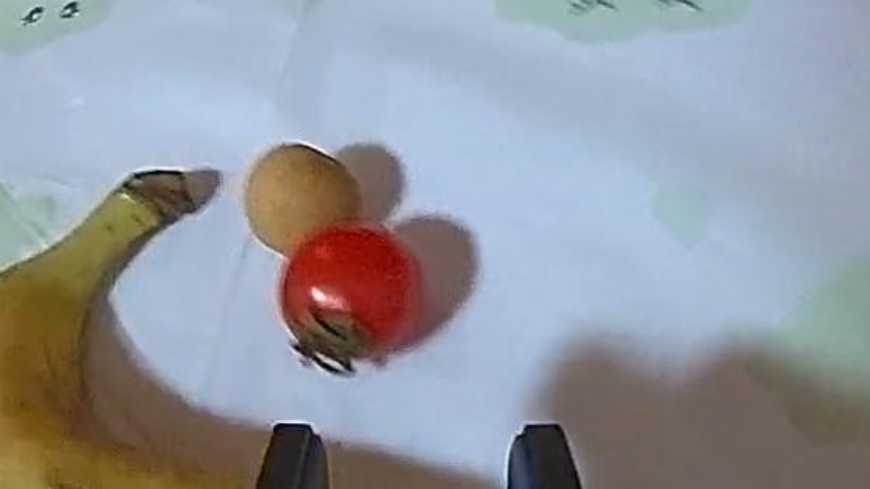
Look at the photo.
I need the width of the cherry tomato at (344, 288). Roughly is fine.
Somewhere near 3 cm.
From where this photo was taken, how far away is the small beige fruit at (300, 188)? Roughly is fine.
The depth is 20 cm.
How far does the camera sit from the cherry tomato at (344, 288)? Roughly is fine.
Around 18 cm.
